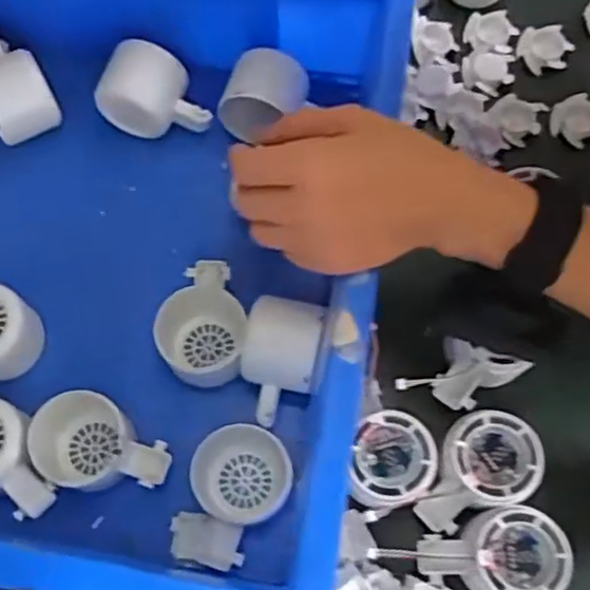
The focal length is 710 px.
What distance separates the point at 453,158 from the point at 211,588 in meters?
0.240

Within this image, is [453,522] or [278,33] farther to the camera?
[278,33]

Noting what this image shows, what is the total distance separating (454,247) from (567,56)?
0.297 meters

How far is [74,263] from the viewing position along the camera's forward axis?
1.707ft

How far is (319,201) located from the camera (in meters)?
0.352

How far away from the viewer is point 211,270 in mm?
490

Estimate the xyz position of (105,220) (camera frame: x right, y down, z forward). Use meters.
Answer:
(-0.142, -0.056, 0.530)

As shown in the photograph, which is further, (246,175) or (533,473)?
(533,473)

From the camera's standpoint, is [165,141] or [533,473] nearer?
[533,473]

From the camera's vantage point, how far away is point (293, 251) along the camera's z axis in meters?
0.381

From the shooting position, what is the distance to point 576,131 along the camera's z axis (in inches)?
21.99

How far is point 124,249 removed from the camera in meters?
0.527

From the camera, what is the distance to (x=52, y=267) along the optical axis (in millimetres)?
517

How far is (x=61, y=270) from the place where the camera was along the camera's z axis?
517 mm

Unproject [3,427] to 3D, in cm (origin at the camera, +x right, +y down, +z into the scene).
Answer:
(-18.1, 8.3, 43.2)

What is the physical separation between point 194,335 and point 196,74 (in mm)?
215

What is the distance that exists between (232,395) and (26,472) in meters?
0.141

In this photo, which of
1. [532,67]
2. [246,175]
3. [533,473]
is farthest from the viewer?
[532,67]

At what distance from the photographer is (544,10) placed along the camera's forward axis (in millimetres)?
607

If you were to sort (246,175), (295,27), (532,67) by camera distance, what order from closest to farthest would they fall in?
(246,175) → (295,27) → (532,67)

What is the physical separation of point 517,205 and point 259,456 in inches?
9.01

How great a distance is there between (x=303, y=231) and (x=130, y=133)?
241mm

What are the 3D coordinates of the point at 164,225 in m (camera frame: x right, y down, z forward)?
(-0.099, -0.052, 0.534)
